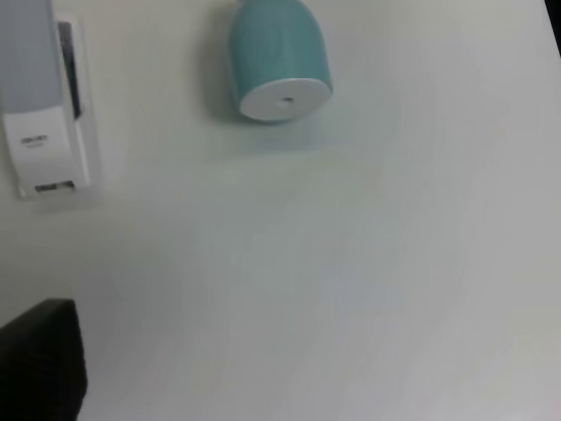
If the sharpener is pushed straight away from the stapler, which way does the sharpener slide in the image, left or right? Right
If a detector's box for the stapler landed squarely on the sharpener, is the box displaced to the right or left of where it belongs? Right
